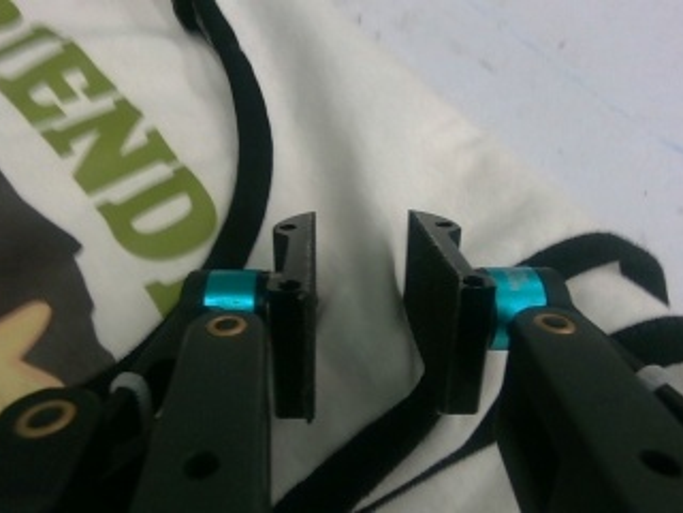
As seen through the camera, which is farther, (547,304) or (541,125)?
(541,125)

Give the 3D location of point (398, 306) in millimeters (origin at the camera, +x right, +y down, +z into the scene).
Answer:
(13, 12, 111)

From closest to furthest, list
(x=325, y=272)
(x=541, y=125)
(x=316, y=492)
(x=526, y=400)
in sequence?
(x=526, y=400), (x=316, y=492), (x=325, y=272), (x=541, y=125)

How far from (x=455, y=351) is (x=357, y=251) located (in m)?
0.04

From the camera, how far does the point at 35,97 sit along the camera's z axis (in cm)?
11.5

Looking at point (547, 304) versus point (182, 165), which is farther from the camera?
point (182, 165)

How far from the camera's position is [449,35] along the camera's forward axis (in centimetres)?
16.9

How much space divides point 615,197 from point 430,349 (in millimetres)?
101

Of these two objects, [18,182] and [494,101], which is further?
[494,101]

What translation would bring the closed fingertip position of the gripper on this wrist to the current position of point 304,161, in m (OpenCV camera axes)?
(-0.013, -0.032, 0.012)

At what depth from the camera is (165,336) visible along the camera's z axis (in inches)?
2.84

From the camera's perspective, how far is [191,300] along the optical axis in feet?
0.26

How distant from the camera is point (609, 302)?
0.319ft

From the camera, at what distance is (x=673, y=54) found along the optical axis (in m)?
0.19

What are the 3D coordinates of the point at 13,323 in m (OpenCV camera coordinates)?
(-0.067, 0.014, 0.090)

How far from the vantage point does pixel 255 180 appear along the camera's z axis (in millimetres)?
117

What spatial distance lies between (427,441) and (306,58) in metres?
0.11

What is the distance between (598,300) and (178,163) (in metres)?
0.10

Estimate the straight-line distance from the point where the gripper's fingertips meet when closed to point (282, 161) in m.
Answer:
0.04

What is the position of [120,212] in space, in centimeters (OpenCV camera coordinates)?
(-5.2, -1.0, 10.6)

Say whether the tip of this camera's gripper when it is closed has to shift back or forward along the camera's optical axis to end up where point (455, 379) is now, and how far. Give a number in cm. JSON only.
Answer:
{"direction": "back", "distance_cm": 3.6}

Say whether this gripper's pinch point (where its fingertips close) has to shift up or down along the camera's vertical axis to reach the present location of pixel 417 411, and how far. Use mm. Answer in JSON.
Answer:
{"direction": "down", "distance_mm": 26}

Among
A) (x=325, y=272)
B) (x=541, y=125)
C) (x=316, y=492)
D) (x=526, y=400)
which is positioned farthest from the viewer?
(x=541, y=125)

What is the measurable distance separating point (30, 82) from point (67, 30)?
2.2 centimetres

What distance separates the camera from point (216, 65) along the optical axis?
13.4 cm

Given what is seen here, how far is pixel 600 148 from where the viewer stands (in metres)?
0.16

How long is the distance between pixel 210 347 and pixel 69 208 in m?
0.07
